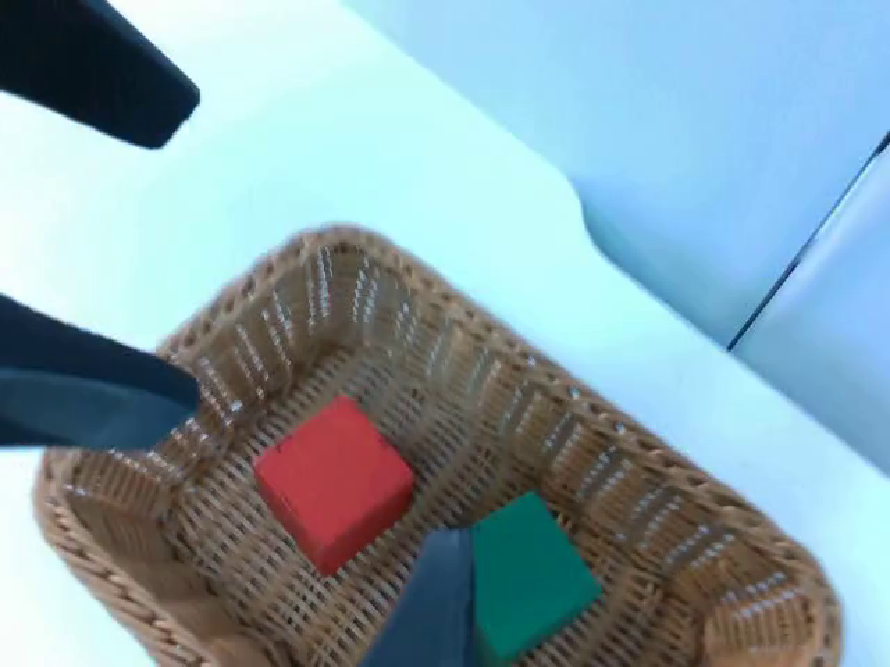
### How far does the green cube located at (536, 584) lie from the point of view of this shot?
(A) 727mm (B) 335mm
B

### 90mm wide hole, the red cube located at (335, 482) pass or not
(A) No (B) Yes
B

### Between the woven basket located at (168, 531) and the green cube located at (536, 584), what's the distance?
(A) 947mm (B) 167mm (C) 298mm (D) 531mm
B

